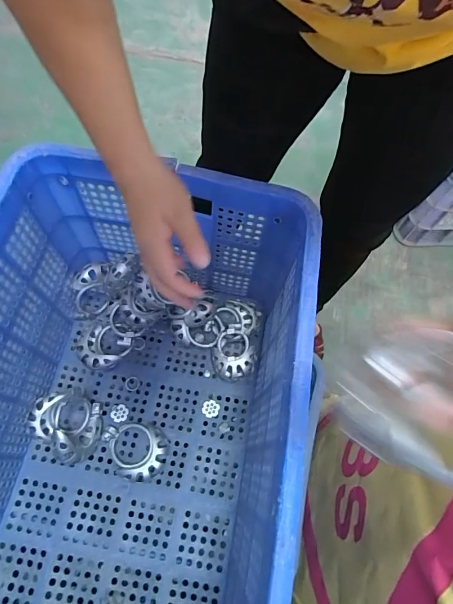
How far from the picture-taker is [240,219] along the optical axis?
1.505 ft

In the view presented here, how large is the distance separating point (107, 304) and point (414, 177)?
50.6 centimetres

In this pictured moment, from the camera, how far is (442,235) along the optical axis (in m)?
1.031

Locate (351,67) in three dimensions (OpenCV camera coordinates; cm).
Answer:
(12.0, -22.4, 35.2)

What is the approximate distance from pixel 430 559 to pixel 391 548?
0.049 metres

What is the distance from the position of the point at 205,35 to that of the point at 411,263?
116.2 centimetres

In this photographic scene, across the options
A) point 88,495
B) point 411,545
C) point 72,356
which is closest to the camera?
point 411,545

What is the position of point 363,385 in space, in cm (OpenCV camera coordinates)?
(33.4, 20.4, 90.0)

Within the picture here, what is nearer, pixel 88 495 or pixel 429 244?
pixel 88 495

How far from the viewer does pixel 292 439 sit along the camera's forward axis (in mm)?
309

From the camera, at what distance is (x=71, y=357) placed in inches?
23.97

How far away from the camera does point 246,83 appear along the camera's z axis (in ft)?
1.712

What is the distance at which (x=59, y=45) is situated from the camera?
0.924ft

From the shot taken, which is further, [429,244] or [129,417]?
[429,244]

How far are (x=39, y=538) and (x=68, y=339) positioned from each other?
280 millimetres

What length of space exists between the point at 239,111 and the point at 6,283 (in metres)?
0.394

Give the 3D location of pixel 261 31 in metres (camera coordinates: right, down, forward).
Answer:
(0.045, -0.351, 0.479)

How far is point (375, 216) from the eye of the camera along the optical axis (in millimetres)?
547

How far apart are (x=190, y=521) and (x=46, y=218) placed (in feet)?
1.508

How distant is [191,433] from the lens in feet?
1.876

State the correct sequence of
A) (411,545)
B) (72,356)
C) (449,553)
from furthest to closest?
(72,356) > (411,545) > (449,553)

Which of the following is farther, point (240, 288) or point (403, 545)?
point (240, 288)

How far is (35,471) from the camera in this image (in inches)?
21.14
